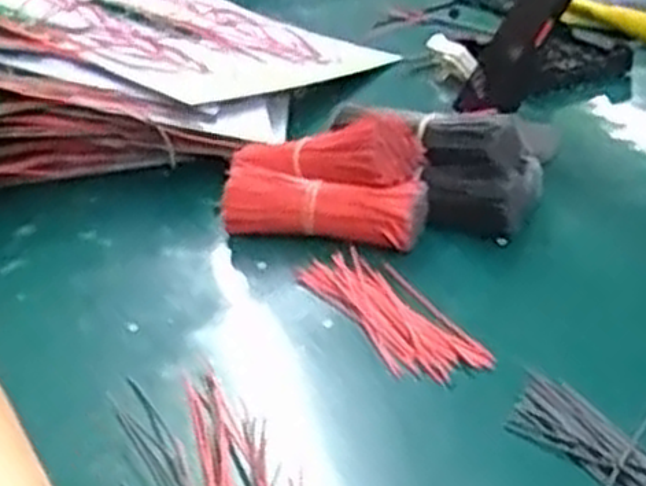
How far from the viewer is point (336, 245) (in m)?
0.602

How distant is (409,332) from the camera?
52.2 cm

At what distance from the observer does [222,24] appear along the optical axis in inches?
36.54

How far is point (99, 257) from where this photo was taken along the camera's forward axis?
62.6 cm

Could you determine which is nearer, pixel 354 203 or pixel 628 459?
pixel 628 459

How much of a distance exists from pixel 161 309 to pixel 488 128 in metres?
0.218

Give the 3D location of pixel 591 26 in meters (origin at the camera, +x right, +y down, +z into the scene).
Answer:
(0.253, -0.204, 0.978)

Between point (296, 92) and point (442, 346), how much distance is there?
1.191 ft

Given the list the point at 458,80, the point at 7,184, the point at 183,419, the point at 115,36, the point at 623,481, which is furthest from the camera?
the point at 458,80

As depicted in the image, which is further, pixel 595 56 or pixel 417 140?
pixel 595 56

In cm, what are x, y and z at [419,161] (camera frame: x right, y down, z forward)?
(5.8, -5.0, 63.5)

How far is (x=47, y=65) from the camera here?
0.717 m

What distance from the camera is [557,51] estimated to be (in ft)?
3.013

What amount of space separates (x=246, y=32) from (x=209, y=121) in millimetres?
228

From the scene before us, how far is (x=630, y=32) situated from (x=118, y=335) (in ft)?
2.013

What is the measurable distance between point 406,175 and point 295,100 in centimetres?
22.6

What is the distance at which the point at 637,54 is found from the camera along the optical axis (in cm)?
91.9

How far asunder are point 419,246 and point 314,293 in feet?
0.256

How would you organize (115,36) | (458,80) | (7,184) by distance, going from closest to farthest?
(7,184) → (115,36) → (458,80)

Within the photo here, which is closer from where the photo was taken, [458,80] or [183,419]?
[183,419]

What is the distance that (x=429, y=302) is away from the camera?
557mm

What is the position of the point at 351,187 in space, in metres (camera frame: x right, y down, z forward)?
(0.017, -0.033, 0.614)

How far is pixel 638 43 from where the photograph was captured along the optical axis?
0.921m
